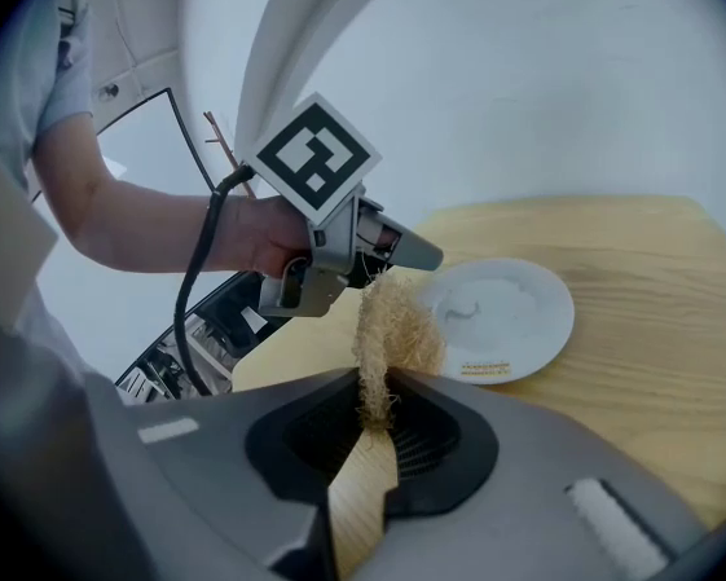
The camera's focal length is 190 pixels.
Estimate how far from the lens the spot at [440, 268] is. I need it in metres. Reply in plain English.
Looks like 0.271 meters.
What's the range from the camera to the straw-coloured loofah scrubber @ [388, 326]? I need it in metres. Reply in plain English.
Around 0.115 meters.
The spot at [321, 228] — depth? I need it in metres. Reply in plain English.
I'd say 0.119 meters.
I need to know which of the spot at [207, 360] and the spot at [528, 311] is farther from the camera. Reply in plain English.
The spot at [207, 360], I'd say.
The spot at [366, 220] or the spot at [382, 386], farther from camera? Reply in plain English.
The spot at [366, 220], by depth.
